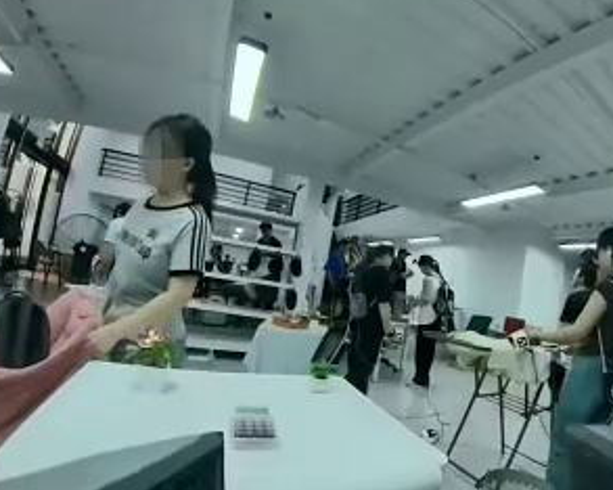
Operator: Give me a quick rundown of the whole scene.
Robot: It's a busy indoor space with white walls, strip lights and a railing along an upper level. A white table in front has small plants and a calculator-like device on it, and a person in a white tee with black shoulder stripes is handling pink fabric beside it. More people stand around in the background, and someone on the right is working at a folding-leg board with pale cloth on it.
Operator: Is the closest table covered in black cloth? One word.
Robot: No
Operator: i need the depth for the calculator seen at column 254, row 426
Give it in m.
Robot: Estimated at 0.59 m.
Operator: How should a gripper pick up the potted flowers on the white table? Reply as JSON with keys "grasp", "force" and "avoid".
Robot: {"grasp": "close around the base from the side", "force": "light", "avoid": "squeezing the petals or leaves"}
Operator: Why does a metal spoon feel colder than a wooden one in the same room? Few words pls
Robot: Metal conducts heat away from your hand faster.
